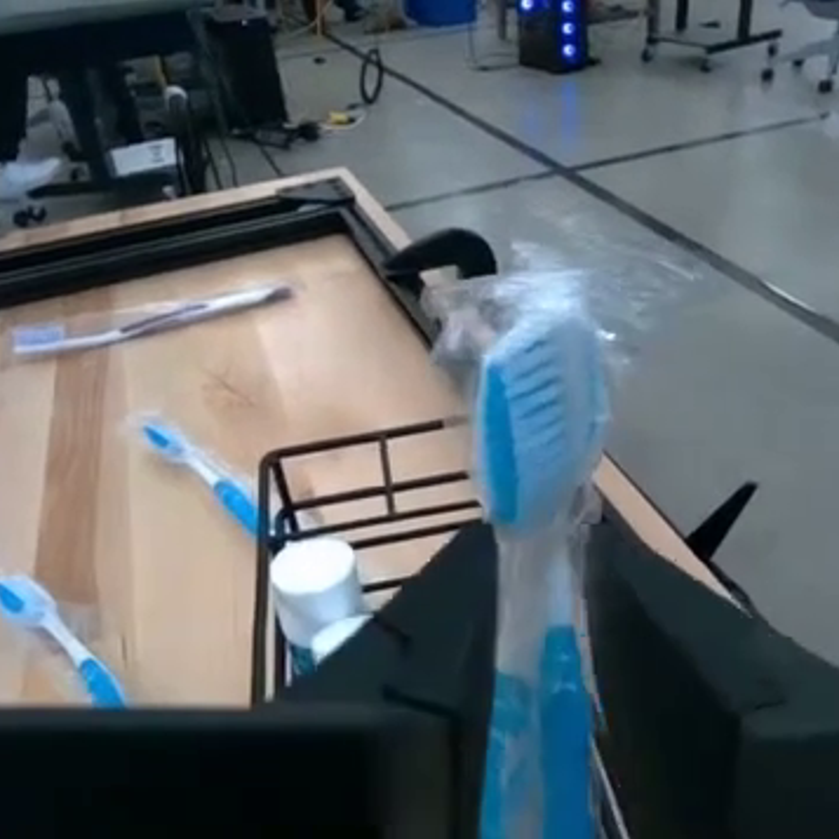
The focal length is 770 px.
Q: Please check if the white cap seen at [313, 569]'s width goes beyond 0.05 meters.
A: no
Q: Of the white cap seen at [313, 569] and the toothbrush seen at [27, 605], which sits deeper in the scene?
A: The toothbrush lies farther out.
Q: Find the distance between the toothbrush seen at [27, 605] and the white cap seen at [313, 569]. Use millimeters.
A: Just about 184 millimeters.
